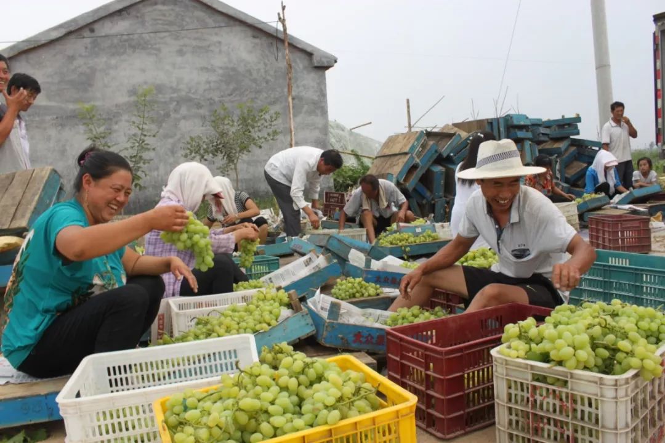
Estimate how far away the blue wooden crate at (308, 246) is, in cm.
552.7
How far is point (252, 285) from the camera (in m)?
4.180
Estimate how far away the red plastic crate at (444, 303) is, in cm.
366.6
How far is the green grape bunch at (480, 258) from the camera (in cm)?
455.9
